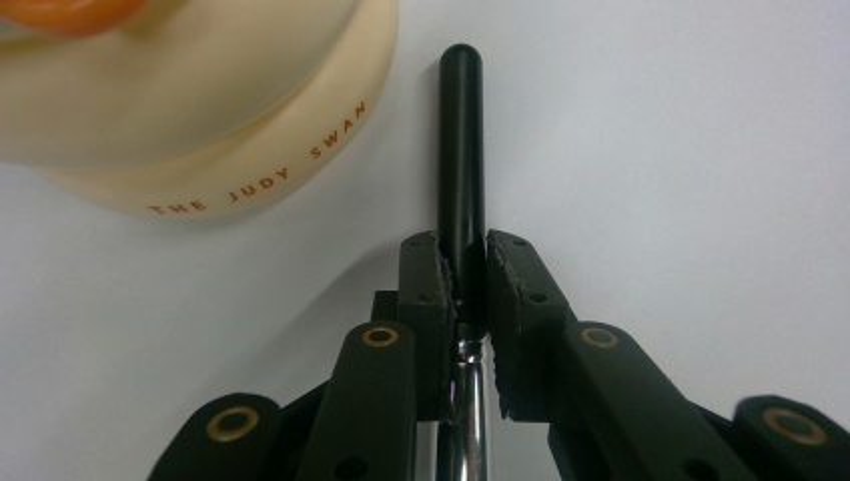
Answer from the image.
1. What does the black rod measure lengthwise? I need it in centimetres.
6.2 cm
2. Guess how far the black rod is from the lens. I need it in centimetres.
9.3 cm
